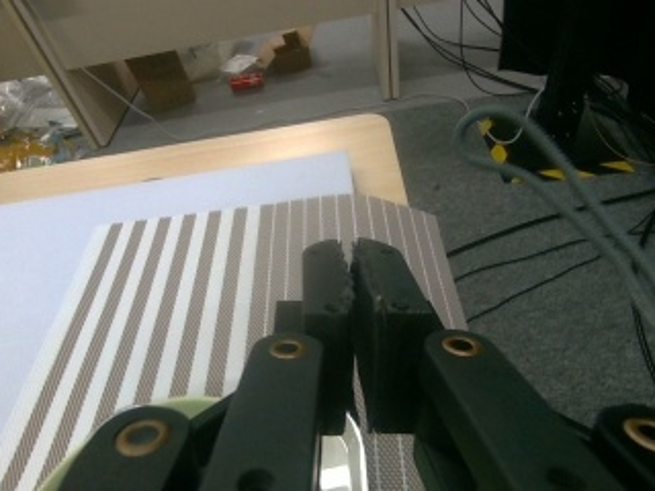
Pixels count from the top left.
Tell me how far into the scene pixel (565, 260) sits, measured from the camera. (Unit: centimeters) 110 cm or so.
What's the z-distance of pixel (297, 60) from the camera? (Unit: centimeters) Pixel (297, 60) sits about 203 cm away.
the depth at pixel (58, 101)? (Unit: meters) Depth: 2.02 m.
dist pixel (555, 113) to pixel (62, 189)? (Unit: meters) Best guess: 1.32 m.
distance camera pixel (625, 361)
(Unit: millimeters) About 908 mm.
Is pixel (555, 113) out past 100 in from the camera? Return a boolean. False
